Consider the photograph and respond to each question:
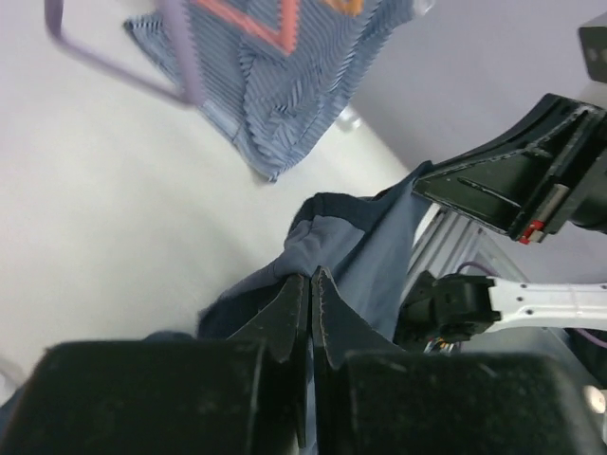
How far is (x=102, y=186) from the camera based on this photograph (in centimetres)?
46.2

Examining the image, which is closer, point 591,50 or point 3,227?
point 591,50

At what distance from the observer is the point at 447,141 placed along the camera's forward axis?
28.52 inches

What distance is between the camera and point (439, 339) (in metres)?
0.532

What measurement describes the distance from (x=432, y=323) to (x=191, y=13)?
0.610m

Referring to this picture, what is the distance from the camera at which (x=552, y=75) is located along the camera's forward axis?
0.566 metres

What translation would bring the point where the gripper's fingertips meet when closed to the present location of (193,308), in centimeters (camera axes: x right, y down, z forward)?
(-14.3, 8.1, 30.9)

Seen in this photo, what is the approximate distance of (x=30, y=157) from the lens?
43.5 cm

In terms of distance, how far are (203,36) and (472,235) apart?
0.643m

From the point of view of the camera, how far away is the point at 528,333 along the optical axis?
0.741 meters

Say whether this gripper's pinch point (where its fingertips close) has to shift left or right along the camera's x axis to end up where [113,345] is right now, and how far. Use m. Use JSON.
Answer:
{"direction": "left", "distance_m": 0.019}

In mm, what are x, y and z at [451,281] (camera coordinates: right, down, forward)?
(199, 73, 512)

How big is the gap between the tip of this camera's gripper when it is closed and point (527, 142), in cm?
19.7

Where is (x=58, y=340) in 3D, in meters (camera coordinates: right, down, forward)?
(-0.260, 0.117, 0.381)

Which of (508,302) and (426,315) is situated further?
(426,315)

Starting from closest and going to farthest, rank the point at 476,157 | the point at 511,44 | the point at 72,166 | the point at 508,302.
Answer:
the point at 476,157
the point at 72,166
the point at 508,302
the point at 511,44

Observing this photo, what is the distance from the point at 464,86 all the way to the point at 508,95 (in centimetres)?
7.4

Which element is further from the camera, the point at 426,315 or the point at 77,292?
the point at 426,315

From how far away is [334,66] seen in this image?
519mm

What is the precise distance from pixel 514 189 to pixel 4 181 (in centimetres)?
51.5

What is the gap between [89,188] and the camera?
454 mm

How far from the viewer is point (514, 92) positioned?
609 millimetres

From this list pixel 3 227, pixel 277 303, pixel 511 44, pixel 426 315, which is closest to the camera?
pixel 277 303

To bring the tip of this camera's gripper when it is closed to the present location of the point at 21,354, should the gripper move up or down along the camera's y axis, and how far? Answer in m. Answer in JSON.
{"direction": "down", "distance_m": 0.106}

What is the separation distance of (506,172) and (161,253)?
39.1cm

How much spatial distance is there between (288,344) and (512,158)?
0.806ft

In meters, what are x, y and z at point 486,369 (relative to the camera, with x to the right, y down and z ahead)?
(0.016, 0.012, 0.032)
